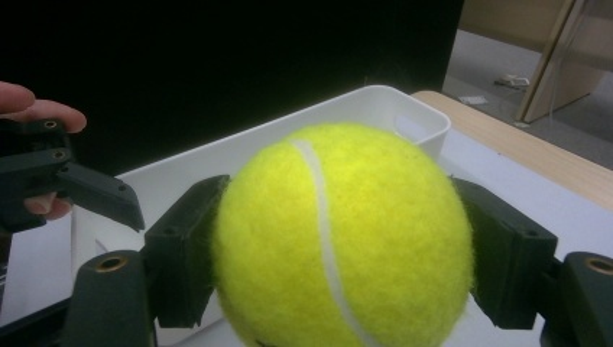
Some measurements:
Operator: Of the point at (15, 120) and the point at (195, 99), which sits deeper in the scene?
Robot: point at (195, 99)
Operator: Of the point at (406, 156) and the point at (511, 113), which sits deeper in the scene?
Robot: point at (511, 113)
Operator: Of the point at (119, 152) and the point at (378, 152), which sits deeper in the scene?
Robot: point at (119, 152)
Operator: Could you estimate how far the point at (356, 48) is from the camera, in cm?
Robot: 131.9
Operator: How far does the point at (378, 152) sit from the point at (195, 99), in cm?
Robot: 112.4
